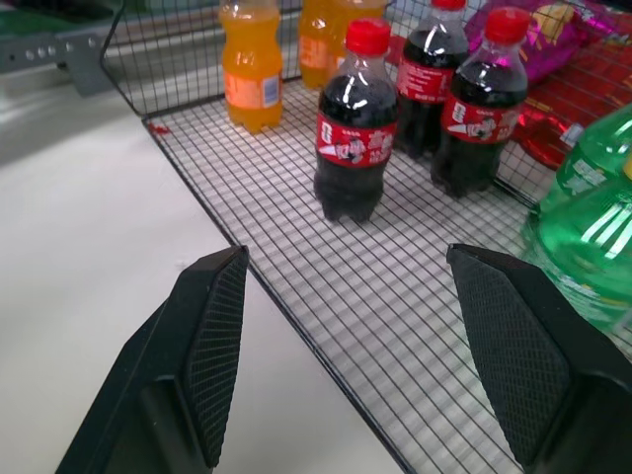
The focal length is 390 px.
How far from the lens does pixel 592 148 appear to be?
26.1cm

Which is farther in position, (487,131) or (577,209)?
(487,131)

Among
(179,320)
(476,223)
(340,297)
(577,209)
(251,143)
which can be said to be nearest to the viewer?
(179,320)

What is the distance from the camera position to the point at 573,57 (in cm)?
42.3

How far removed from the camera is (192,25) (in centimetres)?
49.6

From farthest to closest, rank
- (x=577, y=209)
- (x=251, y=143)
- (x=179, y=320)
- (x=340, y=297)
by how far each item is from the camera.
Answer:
(x=251, y=143)
(x=340, y=297)
(x=577, y=209)
(x=179, y=320)

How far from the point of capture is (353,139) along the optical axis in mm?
287

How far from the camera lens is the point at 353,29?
0.25 m

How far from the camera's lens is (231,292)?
87 millimetres

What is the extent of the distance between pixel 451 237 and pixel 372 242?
71 millimetres

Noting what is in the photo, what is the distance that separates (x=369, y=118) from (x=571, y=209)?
5.53 inches

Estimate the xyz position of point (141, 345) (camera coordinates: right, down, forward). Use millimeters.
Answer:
(-28, 18, 64)

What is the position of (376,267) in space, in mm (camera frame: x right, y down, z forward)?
(51, 25, 312)

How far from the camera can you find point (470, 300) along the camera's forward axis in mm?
91

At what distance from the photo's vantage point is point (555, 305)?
0.222 ft

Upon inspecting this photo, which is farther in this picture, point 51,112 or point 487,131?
point 51,112

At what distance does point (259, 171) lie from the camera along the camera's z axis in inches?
15.33

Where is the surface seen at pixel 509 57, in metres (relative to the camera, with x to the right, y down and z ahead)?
(0.150, -0.136, 0.296)

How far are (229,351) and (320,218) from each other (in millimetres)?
269

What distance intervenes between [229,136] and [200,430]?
1.305ft

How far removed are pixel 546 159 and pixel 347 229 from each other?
0.24 metres

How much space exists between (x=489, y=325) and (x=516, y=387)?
14mm

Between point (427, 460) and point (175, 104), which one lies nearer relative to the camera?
point (427, 460)
